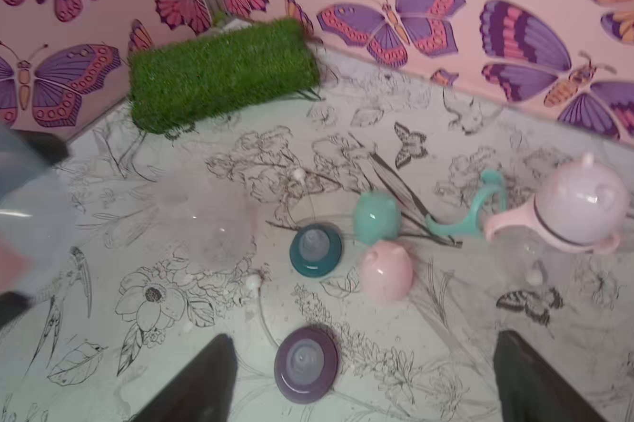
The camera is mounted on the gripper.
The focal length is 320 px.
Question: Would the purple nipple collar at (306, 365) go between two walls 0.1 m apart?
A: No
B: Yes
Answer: B: Yes

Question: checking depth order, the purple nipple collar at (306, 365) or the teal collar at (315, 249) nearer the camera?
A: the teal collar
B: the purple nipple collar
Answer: B: the purple nipple collar

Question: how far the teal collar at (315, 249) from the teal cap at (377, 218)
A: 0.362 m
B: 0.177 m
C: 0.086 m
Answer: C: 0.086 m

